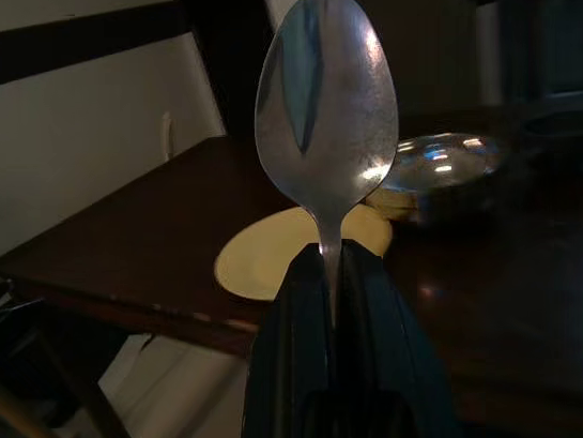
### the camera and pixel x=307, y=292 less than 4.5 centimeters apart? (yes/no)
No.

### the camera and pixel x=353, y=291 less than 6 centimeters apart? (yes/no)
No.

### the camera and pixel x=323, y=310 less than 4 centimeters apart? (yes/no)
No.

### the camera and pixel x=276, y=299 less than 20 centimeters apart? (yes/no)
Yes.

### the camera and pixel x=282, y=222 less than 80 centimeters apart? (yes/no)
Yes.

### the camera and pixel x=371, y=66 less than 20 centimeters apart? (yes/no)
Yes.

